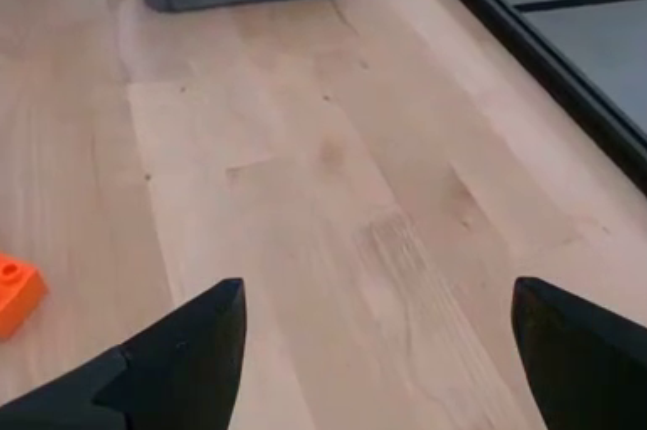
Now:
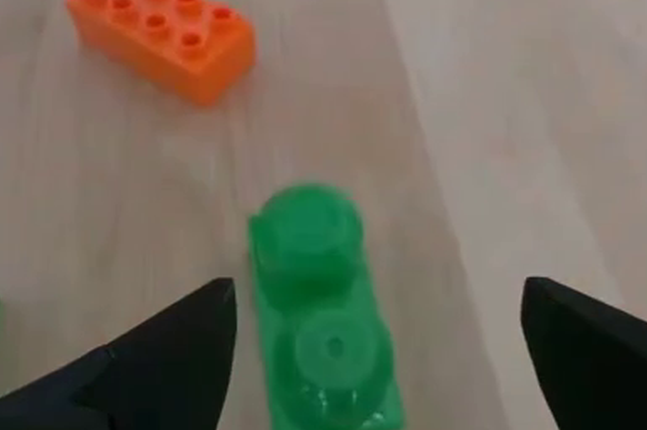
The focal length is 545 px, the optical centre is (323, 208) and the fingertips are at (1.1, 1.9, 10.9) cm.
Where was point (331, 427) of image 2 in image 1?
out of view
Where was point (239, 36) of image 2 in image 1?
[25, 284]
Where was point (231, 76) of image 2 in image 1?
[23, 312]
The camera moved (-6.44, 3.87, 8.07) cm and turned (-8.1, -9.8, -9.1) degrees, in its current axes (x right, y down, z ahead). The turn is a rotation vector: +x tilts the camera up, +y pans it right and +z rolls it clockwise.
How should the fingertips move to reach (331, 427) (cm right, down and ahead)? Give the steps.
Same point in image 1: out of view, so can't triangulate
Depth: about 11.7 cm
Right of the camera = (x - centre x) * depth / focal length = (331 - 323) * 11.7 / 545 = 0.2 cm
Down from the camera = (y - centre y) * depth / focal length = (427 - 208) * 11.7 / 545 = 4.7 cm
Offset = (right, down, depth) - fingertips = (0.2, 4.7, 11.7) - (1.1, 1.9, 10.9) = (-0.9, 2.8, 0.8) cm
Would the fingertips close on that exact spot? no
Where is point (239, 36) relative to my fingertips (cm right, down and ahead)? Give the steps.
Same point in image 1: (25, 284)
Lens distortion: small
Without the rotation = (25, 284) rotated by (8.1, 9.8, 9.1) degrees = (136, 167)
Shift in y = 167 - 36 = 131 px
Pixels from centre = 167 - 208 = -41 px
Depth = (focal length * move down - pixels from centre * move ahead) / shift = (545 * 3.87 - (-41) * 8.07) / 131 = (2109.15 - (-330.87)) / 131 = 2440.02 / 131 = 18.6 cm
Right of the camera = (x - centre x) * depth / focal length = (239 - 323) * 18.6 / 545 = -2.9 cm
Down from the camera = (y - centre y) * depth / focal length = (36 - 208) * 18.6 / 545 = -5.9 cm
Offset = (right, down, depth) - fingertips = (-2.9, -5.9, 18.6) - (1.1, 1.9, 10.9) = (-4.0, -7.8, 7.7) cm
Would the fingertips close on that exact spot? no
